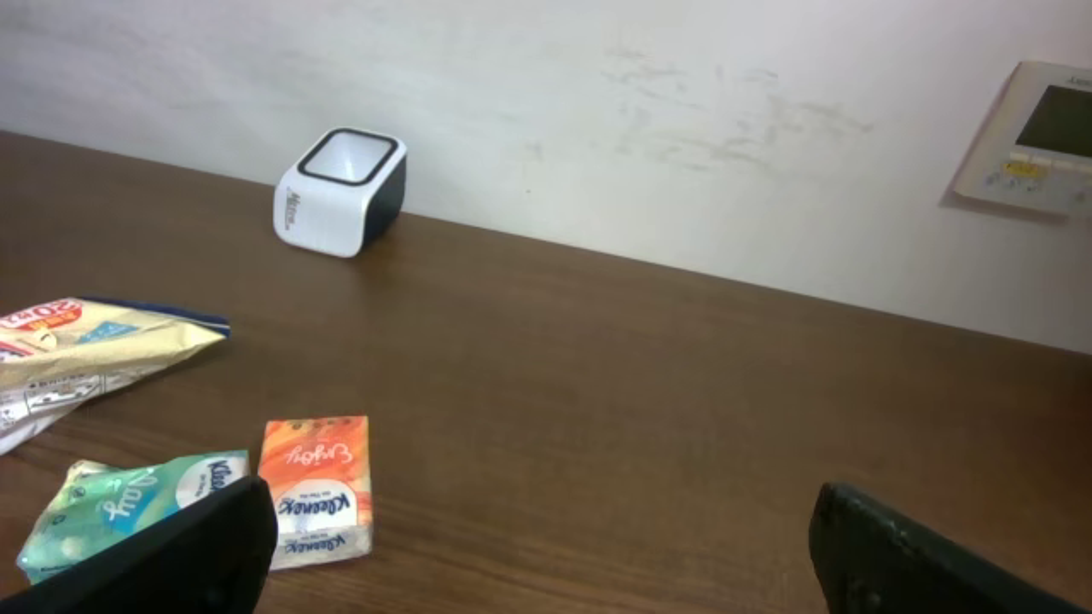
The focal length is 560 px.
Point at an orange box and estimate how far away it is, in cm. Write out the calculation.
Position in the image: (313, 468)
Endpoints: (311, 420), (319, 562)
Span in pixels = sqrt((319 - 311)^2 + (562 - 420)^2) = 142 px
Real span: about 7.1 cm
Distance from the camera = focal length * real span / span in pixels = 560 * 7.1 / 142 = 28.0 cm
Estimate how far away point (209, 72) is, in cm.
59.5
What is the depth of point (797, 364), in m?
0.48
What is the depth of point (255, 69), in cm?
58.6
